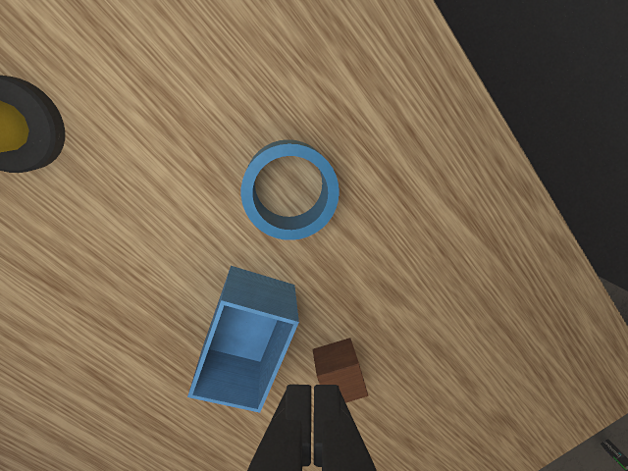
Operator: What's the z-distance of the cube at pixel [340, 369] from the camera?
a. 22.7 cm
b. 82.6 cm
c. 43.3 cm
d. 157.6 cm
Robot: c
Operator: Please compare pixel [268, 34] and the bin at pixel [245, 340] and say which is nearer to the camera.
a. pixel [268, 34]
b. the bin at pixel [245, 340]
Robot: a
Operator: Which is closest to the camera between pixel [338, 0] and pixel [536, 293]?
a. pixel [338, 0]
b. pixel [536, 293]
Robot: a
